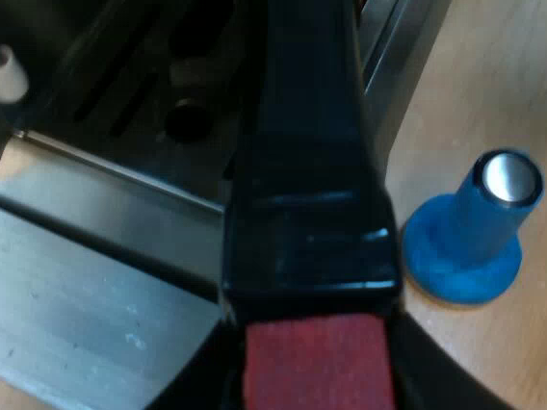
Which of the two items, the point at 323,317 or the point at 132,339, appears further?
the point at 132,339

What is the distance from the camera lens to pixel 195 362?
9.0cm

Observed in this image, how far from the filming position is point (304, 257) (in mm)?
87

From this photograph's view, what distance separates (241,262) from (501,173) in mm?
144

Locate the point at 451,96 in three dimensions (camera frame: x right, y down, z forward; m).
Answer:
(0.092, -0.056, 0.301)

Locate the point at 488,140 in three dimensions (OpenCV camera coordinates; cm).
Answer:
(10.7, -3.2, 28.8)

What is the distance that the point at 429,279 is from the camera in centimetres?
24.3

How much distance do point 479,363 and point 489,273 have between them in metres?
0.037

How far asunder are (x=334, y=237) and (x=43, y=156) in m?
0.170

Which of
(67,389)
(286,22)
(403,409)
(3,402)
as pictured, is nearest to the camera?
(403,409)

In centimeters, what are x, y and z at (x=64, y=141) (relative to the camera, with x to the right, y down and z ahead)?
(-8.0, -2.4, 22.9)

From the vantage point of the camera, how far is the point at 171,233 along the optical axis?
0.209 metres

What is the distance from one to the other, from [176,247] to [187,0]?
0.386ft

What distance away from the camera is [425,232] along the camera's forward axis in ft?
0.820

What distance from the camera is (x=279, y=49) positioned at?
114 mm

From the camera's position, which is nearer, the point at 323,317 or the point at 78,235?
the point at 323,317

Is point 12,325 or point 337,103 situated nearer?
point 337,103

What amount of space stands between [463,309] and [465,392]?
0.584 ft

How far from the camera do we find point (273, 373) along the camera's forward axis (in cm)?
8.3

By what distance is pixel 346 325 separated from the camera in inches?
3.35

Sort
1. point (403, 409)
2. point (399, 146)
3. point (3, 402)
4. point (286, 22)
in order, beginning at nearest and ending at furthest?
point (403, 409) → point (286, 22) → point (3, 402) → point (399, 146)

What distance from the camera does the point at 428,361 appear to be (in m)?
0.088

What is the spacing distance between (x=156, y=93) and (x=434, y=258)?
0.132m
